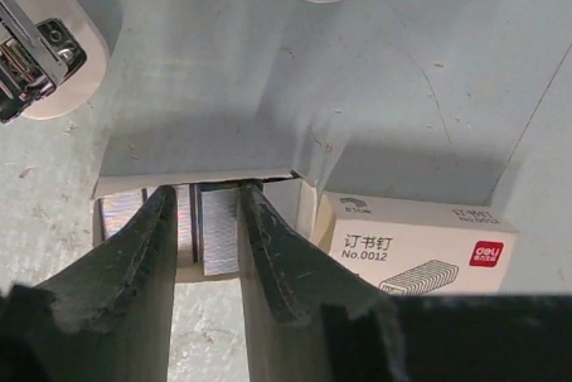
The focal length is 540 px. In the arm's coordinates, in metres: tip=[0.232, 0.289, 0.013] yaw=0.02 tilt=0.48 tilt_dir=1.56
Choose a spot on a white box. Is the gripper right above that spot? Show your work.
White box: at (420, 246)
Where the gripper would land: (204, 198)
Offset right in the picture ≈ 0.060 m
Offset up in the picture ≈ -0.014 m
Picture right, in the arm's axes = (cos(yaw), sin(yaw)) = (cos(0.02), sin(0.02)) = (1.000, 0.020)
Picture up, in the arm's axes = (-sin(yaw), cos(yaw)) = (-0.020, 1.000)
Move = offset right · picture right + offset up · picture up = 0.060 · (1.000, 0.020) + (-0.014) · (-0.020, 1.000) = (0.060, -0.013) m
New position = tip + move = (0.232, 0.289) + (0.060, -0.013) = (0.292, 0.276) m
Length of the move = √(0.060² + (-0.013)²) = 0.061 m
Lined up (within 0.02 m)? 0.061 ≥ 0.02, so no
